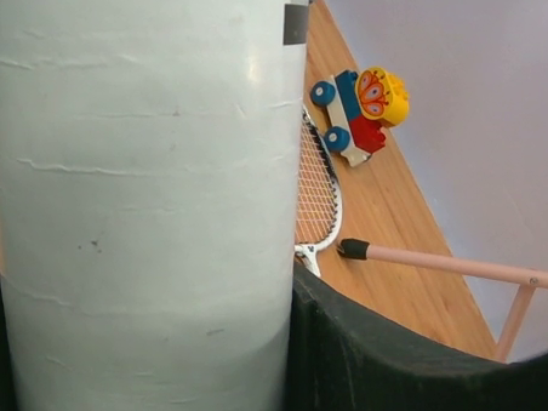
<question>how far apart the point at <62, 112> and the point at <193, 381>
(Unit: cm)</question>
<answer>4.8 centimetres</answer>
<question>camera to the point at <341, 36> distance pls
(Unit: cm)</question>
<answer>79.4 centimetres</answer>
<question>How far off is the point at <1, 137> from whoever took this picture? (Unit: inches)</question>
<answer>2.9 inches</answer>
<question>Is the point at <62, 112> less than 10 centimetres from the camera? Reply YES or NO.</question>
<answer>YES</answer>
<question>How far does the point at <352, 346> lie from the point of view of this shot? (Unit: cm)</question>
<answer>8.0 centimetres</answer>
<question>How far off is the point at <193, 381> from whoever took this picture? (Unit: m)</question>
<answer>0.085 metres</answer>
